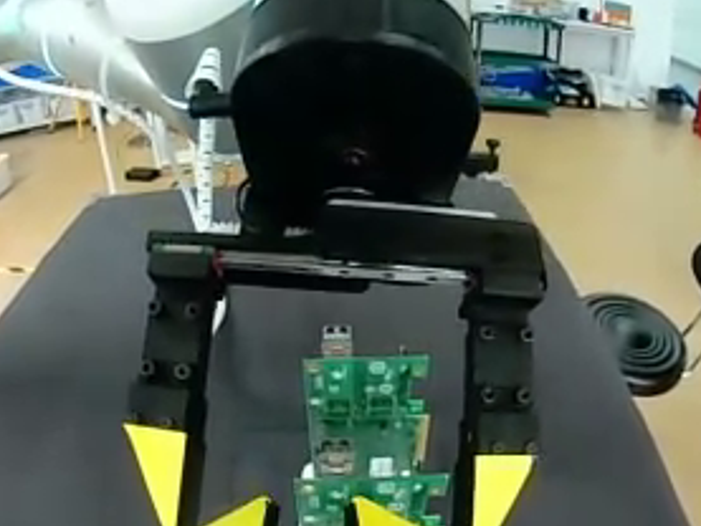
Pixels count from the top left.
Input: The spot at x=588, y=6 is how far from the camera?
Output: 354.6 centimetres
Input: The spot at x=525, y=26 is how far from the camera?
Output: 345.2 centimetres
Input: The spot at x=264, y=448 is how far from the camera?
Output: 39.8 centimetres
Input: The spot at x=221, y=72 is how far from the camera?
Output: 23.5 centimetres
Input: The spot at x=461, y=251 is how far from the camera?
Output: 17.3 centimetres
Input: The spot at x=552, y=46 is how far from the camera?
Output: 355.7 centimetres
